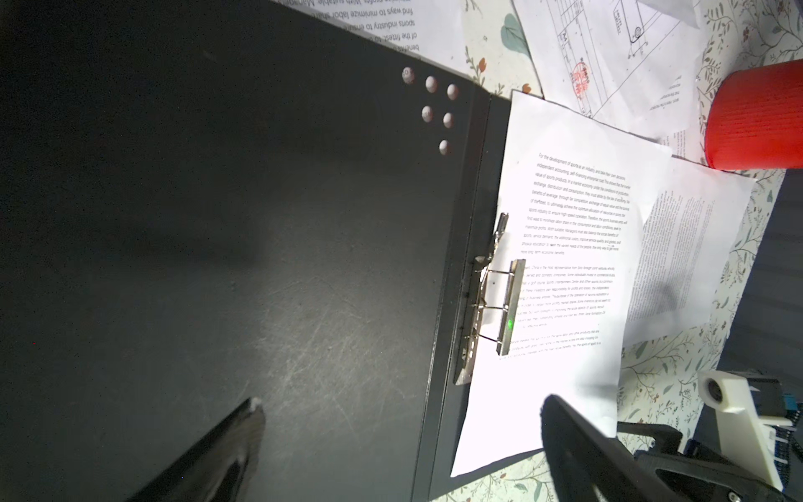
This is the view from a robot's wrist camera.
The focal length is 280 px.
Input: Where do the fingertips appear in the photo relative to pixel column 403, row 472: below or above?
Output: above
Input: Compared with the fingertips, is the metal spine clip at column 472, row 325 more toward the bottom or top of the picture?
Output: top
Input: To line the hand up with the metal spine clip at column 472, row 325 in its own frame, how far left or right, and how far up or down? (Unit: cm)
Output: right by 5.7 centimetres; down by 5.7 centimetres
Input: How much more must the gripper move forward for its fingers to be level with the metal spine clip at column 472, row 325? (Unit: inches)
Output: 4.3 inches
